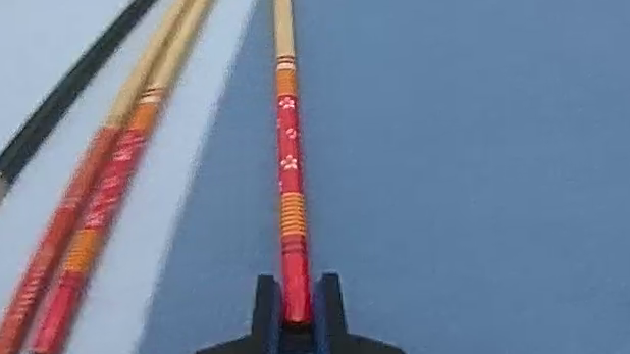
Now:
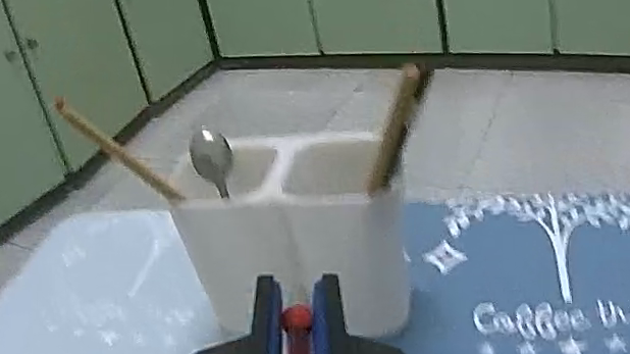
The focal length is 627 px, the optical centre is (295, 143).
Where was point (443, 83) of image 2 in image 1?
out of view
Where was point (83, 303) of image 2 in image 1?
out of view
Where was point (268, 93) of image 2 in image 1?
out of view
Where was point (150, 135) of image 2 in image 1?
out of view
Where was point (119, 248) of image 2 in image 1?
out of view
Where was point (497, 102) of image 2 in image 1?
out of view
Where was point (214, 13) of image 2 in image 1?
out of view
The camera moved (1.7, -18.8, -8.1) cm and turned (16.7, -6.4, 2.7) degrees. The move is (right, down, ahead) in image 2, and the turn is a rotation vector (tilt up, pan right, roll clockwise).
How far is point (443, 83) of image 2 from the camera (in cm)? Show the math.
In image 1: out of view, so can't triangulate
Depth by eye ≈ 197.6 cm
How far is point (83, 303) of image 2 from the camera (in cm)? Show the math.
In image 1: out of view, so can't triangulate
Depth by eye ≈ 50.8 cm
